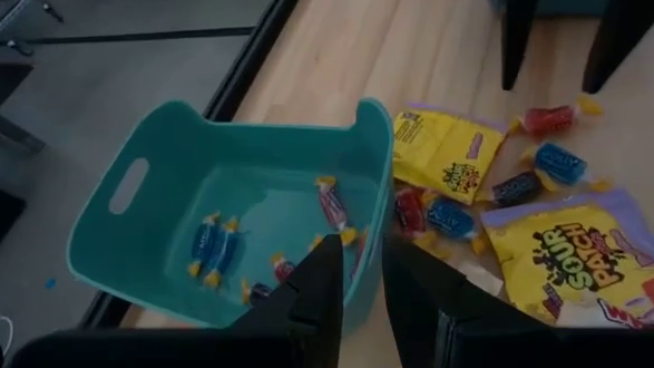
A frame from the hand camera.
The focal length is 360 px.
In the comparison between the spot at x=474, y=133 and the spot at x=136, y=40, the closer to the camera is the spot at x=474, y=133.
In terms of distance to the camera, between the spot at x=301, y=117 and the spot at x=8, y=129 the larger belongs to the spot at x=8, y=129.
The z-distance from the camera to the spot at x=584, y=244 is 192 mm.
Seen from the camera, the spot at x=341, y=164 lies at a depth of 270 mm.
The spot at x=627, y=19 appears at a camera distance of 144 mm.
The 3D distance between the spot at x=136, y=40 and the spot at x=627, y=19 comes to 2800 mm.
